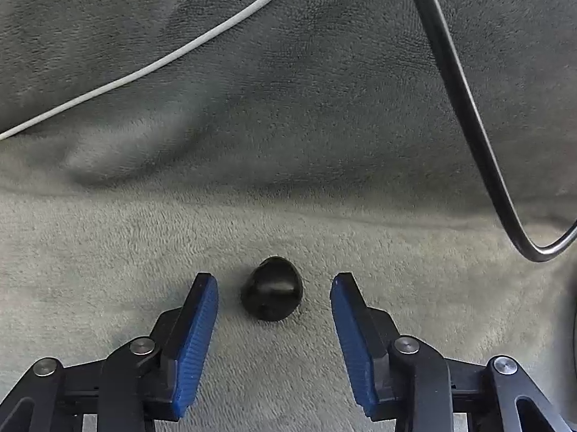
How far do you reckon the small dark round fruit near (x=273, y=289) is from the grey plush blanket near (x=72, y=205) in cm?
About 8.9cm.
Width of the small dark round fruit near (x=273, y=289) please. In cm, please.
About 2.4cm.
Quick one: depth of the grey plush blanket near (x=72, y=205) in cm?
About 12.3cm.
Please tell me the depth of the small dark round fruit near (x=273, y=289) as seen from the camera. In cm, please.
About 11.6cm.
